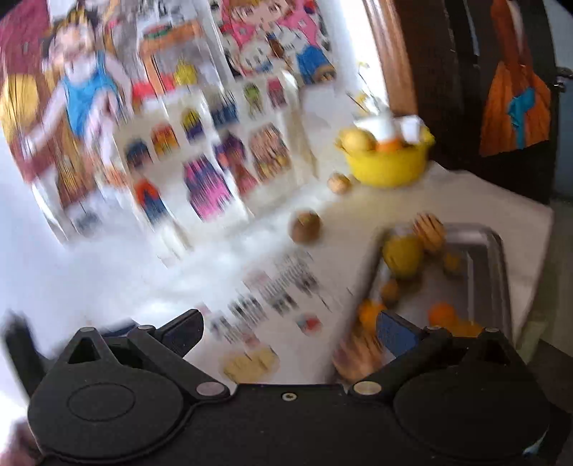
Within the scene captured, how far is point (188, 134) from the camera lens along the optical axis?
1.301 feet

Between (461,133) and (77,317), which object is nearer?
(77,317)

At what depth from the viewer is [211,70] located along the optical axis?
1.230 ft

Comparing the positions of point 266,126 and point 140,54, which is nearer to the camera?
point 140,54

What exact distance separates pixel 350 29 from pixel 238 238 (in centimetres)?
56.5

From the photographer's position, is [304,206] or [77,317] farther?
[304,206]

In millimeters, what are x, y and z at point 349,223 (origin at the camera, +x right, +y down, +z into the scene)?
(110, -43, 483)

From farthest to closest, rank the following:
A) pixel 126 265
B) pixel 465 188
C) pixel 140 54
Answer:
pixel 465 188 > pixel 126 265 > pixel 140 54

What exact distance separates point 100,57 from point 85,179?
199 mm

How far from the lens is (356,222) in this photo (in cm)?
48.1

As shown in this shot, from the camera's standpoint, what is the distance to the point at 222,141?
438mm

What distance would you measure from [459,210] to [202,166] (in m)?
0.47

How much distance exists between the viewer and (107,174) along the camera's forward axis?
1.131ft

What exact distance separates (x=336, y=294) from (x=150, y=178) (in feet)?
1.14

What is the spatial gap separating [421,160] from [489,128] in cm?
49.4

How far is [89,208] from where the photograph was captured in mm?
345

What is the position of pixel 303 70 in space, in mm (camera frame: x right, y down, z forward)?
(29, -371, 474)

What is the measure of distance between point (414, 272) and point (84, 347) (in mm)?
363

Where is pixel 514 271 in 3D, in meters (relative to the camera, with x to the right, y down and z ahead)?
(0.328, 0.036, 0.286)

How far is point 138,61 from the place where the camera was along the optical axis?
0.30 metres

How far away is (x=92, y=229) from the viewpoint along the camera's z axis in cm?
36.0

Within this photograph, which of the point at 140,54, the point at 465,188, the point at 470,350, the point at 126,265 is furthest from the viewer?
the point at 465,188

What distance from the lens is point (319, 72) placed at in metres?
0.50
